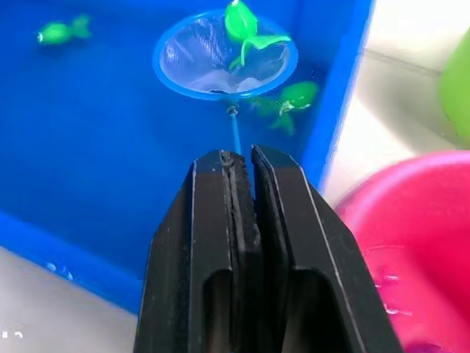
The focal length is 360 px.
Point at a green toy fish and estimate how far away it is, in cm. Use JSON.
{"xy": [55, 32], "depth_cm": 24.3}
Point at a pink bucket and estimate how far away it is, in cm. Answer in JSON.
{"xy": [442, 190], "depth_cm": 13.3}
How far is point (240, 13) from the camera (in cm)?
18.3
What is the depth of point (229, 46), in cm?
18.7
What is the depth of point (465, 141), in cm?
21.4
